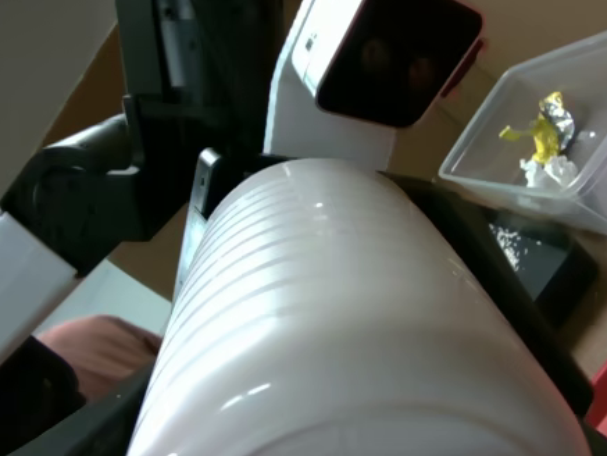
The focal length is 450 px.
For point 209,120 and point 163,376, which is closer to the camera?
point 163,376

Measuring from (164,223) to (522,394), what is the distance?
198 mm

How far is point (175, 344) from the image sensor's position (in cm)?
7.8

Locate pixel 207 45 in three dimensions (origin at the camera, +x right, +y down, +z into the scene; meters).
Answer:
(-0.040, -0.076, 0.189)

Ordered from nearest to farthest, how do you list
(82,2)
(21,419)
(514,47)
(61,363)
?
(21,419) < (61,363) < (514,47) < (82,2)

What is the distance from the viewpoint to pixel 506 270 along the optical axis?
0.423 ft

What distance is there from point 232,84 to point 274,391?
0.161 metres

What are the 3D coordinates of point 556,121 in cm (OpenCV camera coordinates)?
(32.8, -13.8, 56.2)

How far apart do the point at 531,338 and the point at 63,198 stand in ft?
0.693

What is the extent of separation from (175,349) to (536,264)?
0.491 metres

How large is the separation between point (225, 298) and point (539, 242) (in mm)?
506

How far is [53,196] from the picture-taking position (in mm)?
225

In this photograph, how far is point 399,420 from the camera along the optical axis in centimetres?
5.5

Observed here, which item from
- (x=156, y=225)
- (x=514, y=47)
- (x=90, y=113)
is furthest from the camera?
(x=90, y=113)

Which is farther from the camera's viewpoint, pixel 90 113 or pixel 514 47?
pixel 90 113

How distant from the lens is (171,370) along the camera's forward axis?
0.238 ft

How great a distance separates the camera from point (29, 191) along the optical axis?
22.9 cm

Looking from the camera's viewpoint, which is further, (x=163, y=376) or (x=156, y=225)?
(x=156, y=225)

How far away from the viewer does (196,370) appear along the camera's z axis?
67mm

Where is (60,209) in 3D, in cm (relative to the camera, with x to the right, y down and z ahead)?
(-12.0, -0.9, 22.7)

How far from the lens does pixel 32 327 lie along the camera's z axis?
11.28 inches

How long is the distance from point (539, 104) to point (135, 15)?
1.857ft

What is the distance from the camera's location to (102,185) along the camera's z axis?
0.213m
